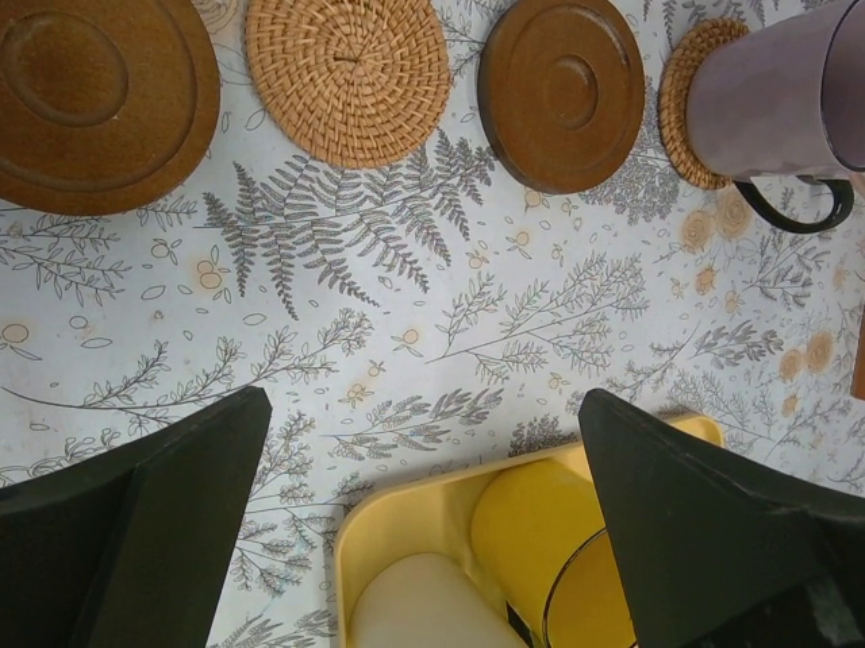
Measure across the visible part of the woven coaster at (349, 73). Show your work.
Actual size ~ 9.4 cm
Edges: (256, 83), (449, 83)
Size in the image = 449 - 256 = 193 px
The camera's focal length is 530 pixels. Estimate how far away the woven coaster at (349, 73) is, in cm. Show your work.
Depth = focal length * actual size / size in the image = 530 * 9.4 / 193 = 25.8 cm
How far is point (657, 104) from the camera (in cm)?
33.2
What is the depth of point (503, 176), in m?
0.29
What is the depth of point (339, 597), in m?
0.29
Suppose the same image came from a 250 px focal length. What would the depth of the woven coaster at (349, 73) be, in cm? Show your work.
Depth = focal length * actual size / size in the image = 250 * 9.4 / 193 = 12.2 cm
